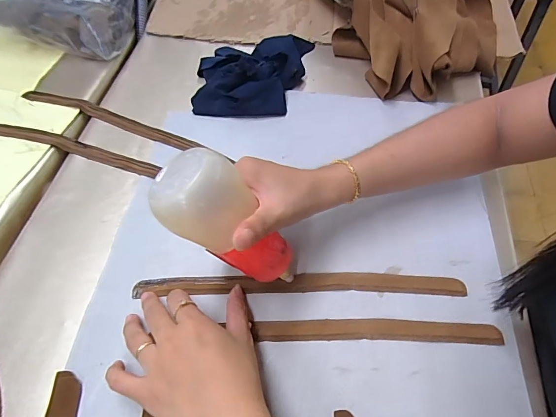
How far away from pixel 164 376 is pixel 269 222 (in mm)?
137

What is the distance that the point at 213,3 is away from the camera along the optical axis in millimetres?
602

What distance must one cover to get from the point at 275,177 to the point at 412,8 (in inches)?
14.27

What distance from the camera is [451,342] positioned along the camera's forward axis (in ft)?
1.060

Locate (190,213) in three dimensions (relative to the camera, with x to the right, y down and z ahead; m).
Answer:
(-0.062, 0.004, 0.262)

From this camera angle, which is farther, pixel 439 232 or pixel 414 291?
pixel 439 232

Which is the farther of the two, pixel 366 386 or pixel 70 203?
pixel 70 203

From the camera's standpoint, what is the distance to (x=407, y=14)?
0.489 m

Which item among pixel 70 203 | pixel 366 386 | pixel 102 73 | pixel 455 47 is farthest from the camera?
pixel 102 73

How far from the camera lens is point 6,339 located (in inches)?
13.63

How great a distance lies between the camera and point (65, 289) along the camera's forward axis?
0.369m

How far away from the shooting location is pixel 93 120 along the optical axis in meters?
0.490

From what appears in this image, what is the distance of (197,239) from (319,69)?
36.9cm

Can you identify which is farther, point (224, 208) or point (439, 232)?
point (439, 232)

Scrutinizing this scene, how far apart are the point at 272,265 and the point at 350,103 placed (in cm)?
29.0

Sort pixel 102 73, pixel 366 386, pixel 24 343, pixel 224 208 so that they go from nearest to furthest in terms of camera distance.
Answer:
pixel 224 208 < pixel 366 386 < pixel 24 343 < pixel 102 73

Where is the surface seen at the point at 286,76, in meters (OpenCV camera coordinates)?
(0.013, -0.181, 0.496)

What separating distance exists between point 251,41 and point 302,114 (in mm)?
174

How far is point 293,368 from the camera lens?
0.319 meters

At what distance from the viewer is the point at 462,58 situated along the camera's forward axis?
48.8 cm

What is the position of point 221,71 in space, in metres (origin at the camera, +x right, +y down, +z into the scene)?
(-0.075, -0.187, 0.498)

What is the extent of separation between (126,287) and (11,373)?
0.111m

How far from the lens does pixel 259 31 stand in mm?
575
